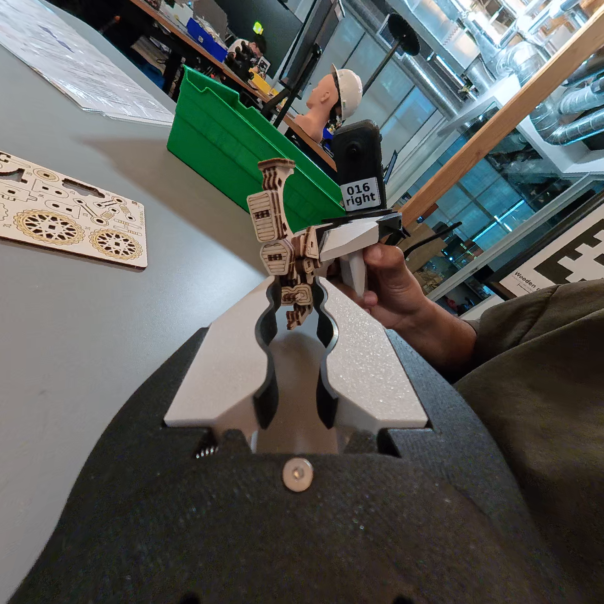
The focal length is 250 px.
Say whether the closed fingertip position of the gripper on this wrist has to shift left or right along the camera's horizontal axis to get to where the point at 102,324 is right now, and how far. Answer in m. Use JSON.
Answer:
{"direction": "left", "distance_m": 0.121}

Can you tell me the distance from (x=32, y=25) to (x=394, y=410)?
63.7cm

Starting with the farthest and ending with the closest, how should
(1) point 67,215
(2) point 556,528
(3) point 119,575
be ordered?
(1) point 67,215, (2) point 556,528, (3) point 119,575

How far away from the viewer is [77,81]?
326mm

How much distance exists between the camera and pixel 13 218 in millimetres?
158

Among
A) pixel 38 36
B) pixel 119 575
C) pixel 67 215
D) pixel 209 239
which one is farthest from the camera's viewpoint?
pixel 38 36

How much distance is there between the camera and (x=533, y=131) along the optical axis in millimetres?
3039

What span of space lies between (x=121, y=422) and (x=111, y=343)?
4.34 inches

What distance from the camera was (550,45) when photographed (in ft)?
8.471

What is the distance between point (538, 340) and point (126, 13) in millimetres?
2676

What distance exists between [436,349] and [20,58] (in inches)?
22.90

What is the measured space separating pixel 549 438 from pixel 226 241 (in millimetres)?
341

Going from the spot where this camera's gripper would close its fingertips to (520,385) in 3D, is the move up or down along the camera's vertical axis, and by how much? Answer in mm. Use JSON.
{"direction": "down", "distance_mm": 89}

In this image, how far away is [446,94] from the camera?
447.9 cm

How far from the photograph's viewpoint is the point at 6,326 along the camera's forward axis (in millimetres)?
124

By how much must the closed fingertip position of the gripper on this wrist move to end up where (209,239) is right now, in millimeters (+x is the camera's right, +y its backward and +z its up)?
(-105, -134, 56)

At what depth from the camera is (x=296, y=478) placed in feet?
0.172

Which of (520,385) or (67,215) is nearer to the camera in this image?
(67,215)

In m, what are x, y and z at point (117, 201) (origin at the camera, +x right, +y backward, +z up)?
(-0.165, -0.227, 0.090)

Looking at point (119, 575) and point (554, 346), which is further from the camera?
point (554, 346)

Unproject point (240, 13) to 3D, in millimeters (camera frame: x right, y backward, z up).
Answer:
(-1023, -4238, 4817)

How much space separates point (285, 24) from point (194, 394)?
6269 millimetres

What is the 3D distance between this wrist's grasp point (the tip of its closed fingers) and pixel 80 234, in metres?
0.164

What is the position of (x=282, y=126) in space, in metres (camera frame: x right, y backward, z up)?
(-0.323, -4.104, 2.840)

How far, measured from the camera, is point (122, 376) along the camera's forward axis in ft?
0.466

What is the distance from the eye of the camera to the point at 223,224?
332mm

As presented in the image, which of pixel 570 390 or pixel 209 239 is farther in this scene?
pixel 209 239
